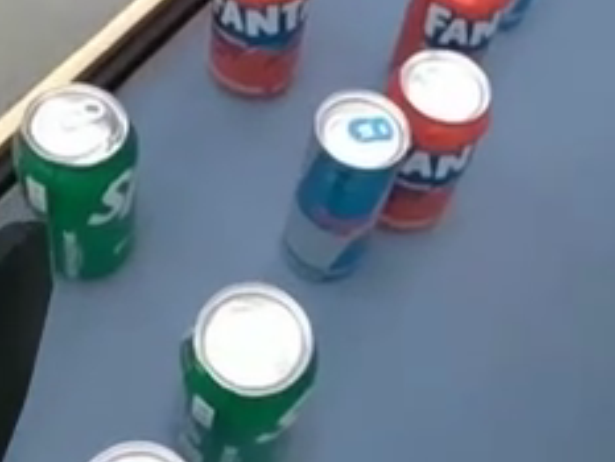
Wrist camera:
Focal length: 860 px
Q: If this photo were printed on thin paper and held up to a light, would the green can at (75, 151) look to the right or left of the blue can at (362, 130) when seen from the front?
A: left
Q: To widen the gap between the green can at (75, 151) and the red can at (439, 88) by nudging only the red can at (439, 88), which side of the red can at (439, 88) do you touch, left or right, in the camera's view?
A: left
Q: If I flick the red can at (439, 88) sideways toward whichever left-or-right border of the image is farthest, does it go left or right?
A: left
